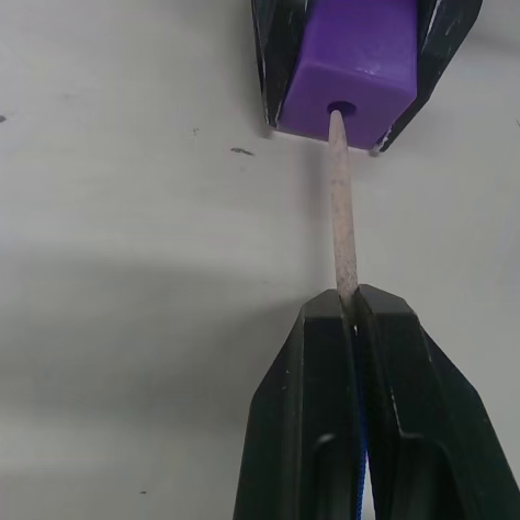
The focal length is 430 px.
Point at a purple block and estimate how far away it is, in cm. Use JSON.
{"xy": [358, 57], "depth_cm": 9.6}
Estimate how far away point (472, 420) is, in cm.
6.2
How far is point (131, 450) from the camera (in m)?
0.095
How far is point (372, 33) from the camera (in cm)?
9.9
